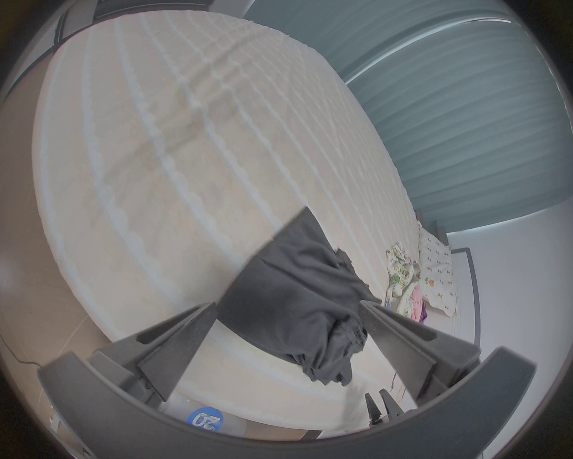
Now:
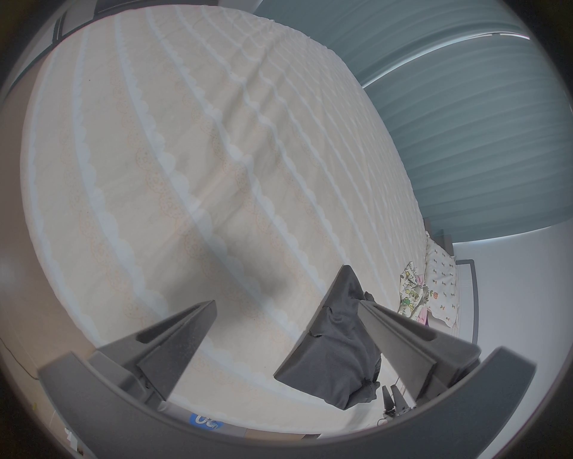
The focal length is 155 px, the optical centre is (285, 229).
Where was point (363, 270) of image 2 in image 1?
[333, 227]
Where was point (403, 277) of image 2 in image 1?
[390, 252]
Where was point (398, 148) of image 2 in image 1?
[384, 140]
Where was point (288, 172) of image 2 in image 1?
[243, 122]
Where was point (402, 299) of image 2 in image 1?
[391, 277]
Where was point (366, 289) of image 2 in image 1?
[339, 248]
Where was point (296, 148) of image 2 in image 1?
[254, 108]
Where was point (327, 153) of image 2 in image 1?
[289, 117]
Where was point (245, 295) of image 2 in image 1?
[184, 208]
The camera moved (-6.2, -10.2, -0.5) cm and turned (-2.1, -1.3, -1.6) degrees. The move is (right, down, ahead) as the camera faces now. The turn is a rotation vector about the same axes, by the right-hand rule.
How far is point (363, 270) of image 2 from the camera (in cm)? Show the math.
Same point in image 1: (333, 227)
Lens distortion: too large to triangulate
Depth ≈ 30.7 cm
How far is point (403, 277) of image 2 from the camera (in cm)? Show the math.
Same point in image 1: (390, 252)
Lens distortion: too large to triangulate
Depth ≈ 46.4 cm
